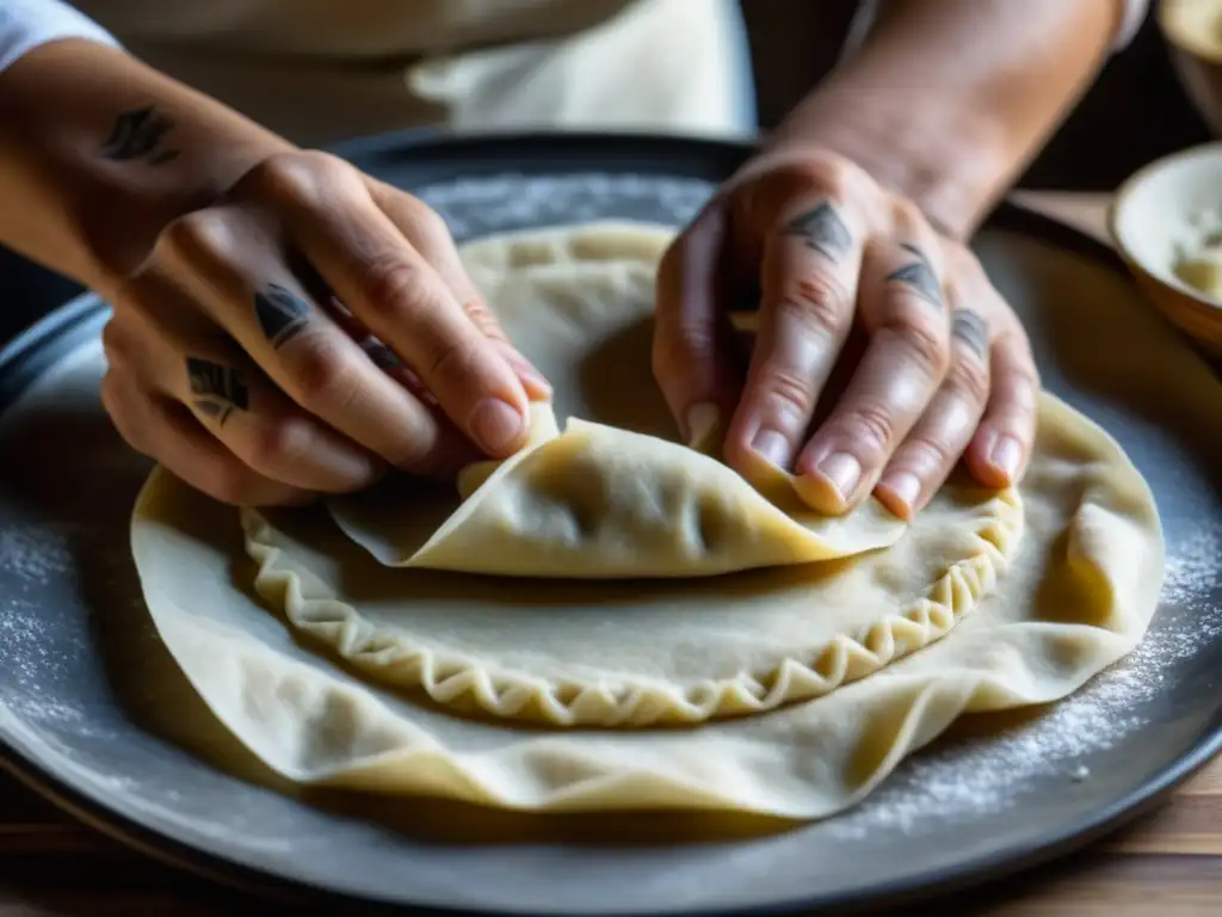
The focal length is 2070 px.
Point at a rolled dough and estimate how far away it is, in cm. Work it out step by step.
Pixel: (623, 635)
Opposite edges: (154, 607), (1159, 584)
Apparent size = √((1159 − 154)² + (607 − 584)²) = 1005 px
Real size ≈ 28.4 cm
Distance from the camera = focal length × real size ÷ apparent size = 2070 × 28.4 ÷ 1005 = 58.5 cm
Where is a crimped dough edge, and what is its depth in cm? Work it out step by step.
Pixel: (640, 696)
Opposite edges: (291, 622), (994, 586)
Apparent size = √((994 − 291)² + (622 − 586)²) = 704 px
Real size ≈ 19.2 cm
Distance from the camera = focal length × real size ÷ apparent size = 2070 × 19.2 ÷ 704 = 56.5 cm
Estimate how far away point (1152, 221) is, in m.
0.739
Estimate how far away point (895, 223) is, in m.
0.678
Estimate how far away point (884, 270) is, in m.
0.658
